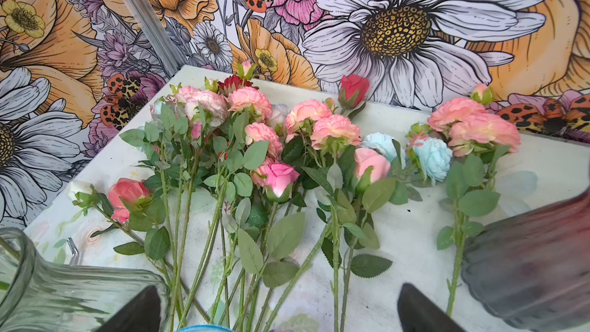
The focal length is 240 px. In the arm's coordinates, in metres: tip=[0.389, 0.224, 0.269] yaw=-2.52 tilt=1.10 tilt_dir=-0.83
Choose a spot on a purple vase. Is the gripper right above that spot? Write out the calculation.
Purple vase: at (542, 270)
Where the gripper would land: (326, 328)
Offset right in the picture ≈ 0.189 m
Offset up in the picture ≈ 0.032 m
Picture right, in the arm's axes = (cos(yaw), sin(yaw)) = (cos(-2.52), sin(-2.52)) = (-0.813, -0.582)
Picture up, in the arm's axes = (-sin(yaw), cos(yaw)) = (0.582, -0.813)
Move = offset right · picture right + offset up · picture up = 0.189 · (-0.813, -0.582) + 0.032 · (0.582, -0.813) = (-0.135, -0.136) m
Goal = tip + move = (0.389, 0.224) + (-0.135, -0.136) = (0.254, 0.088) m
Length of the move = √((-0.135)² + (-0.136)²) = 0.192 m
Lined up (within 0.02 m)? 0.192 ≥ 0.02, so no
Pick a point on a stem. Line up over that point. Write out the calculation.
Stem: at (7, 248)
Where the gripper would land: (326, 328)
Offset right in the picture ≈ -0.261 m
Offset up in the picture ≈ 0.048 m
Picture right, in the arm's axes = (cos(yaw), sin(yaw)) = (cos(-2.52), sin(-2.52)) = (-0.813, -0.582)
Picture up, in the arm's axes = (-sin(yaw), cos(yaw)) = (0.582, -0.813)
Move = offset right · picture right + offset up · picture up = -0.261 · (-0.813, -0.582) + 0.048 · (0.582, -0.813) = (0.240, 0.113) m
Goal = tip + move = (0.389, 0.224) + (0.240, 0.113) = (0.629, 0.337) m
Length of the move = √(0.240² + 0.113²) = 0.265 m
Lined up before the move (within 0.02 m)? 0.265 ≥ 0.02, so no
